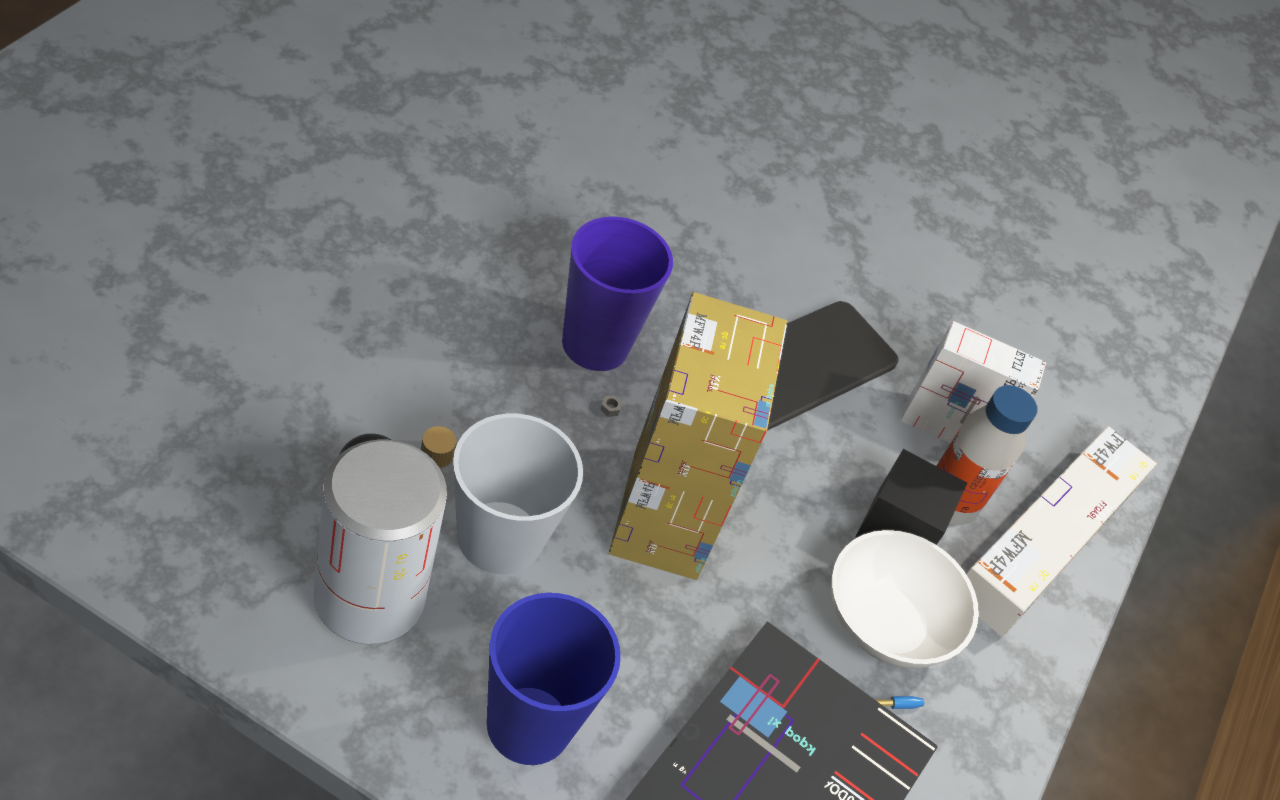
In this picture, how far from the camera is the phone at (x=826, y=360)? 1.095 m
Depth to the cap at (x=439, y=445), please. 0.965 m
Compute the depth of the block at (x=914, y=499) in camera coordinates. 0.981 m
Depth to the box at (x=966, y=380), please. 1.034 m
I'd like the distance from the camera to the spot at pixel (x=296, y=277). 1.047 m
If you measured from the camera, would the spot at pixel (x=974, y=356) or the spot at pixel (x=1222, y=346) be closer? the spot at pixel (x=974, y=356)
How far is the cap at (x=439, y=445) away from the block at (x=914, y=499)? 0.310 m
